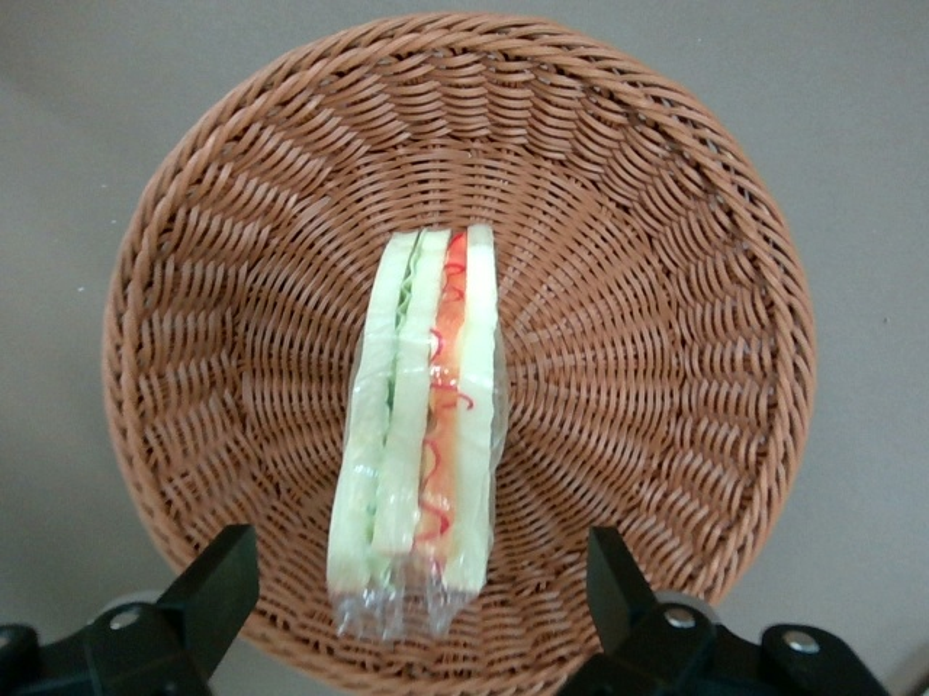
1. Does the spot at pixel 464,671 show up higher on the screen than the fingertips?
No.
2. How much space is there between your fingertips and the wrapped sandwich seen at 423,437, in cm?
Looks like 3.2 cm.
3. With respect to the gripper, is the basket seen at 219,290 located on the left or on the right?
Should be left.
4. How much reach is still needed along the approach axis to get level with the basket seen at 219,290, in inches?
I'd say 4.3 in.
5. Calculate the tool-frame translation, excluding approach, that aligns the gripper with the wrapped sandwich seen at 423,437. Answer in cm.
It's 0.2 cm to the left and 2.3 cm up in the gripper's frame.
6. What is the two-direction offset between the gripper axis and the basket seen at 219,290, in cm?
To line the gripper up with the basket seen at 219,290 in its own frame, it should move 10.2 cm to the left and 6.5 cm up.
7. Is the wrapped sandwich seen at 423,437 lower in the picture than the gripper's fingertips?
No.
